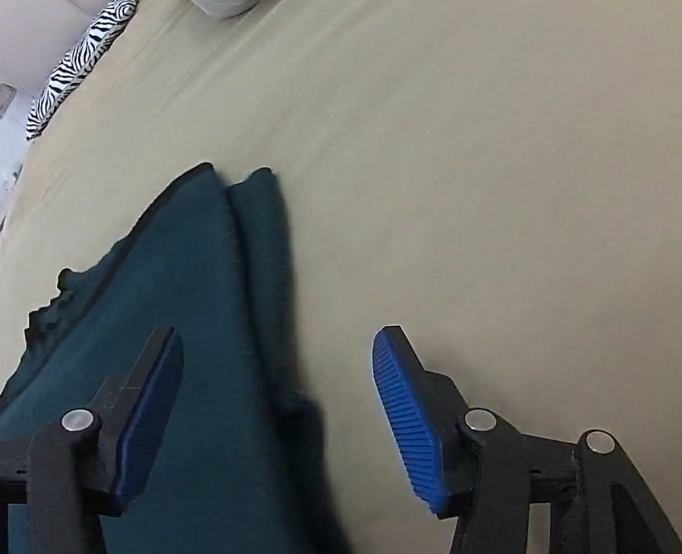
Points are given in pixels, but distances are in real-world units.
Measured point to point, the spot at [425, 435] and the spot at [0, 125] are 214.2 centimetres apart.
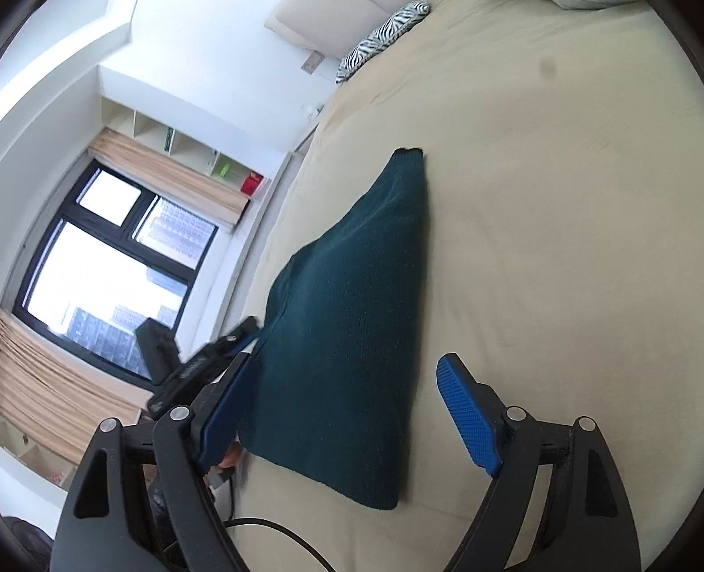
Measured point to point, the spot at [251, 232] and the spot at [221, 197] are 76.1 centimetres apart.
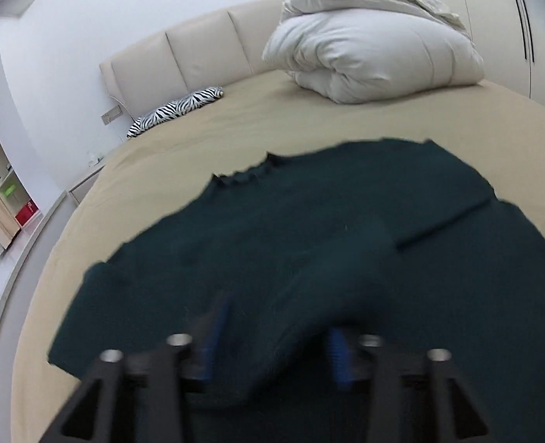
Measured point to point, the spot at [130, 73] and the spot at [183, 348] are 179.2 centimetres apart.
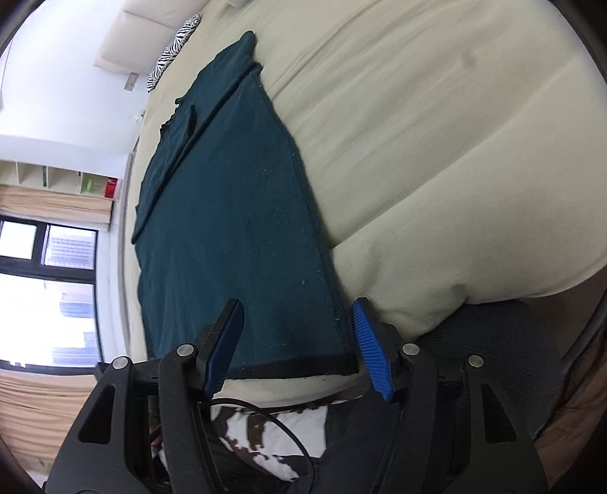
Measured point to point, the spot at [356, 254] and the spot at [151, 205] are 45.2 centimetres apart.
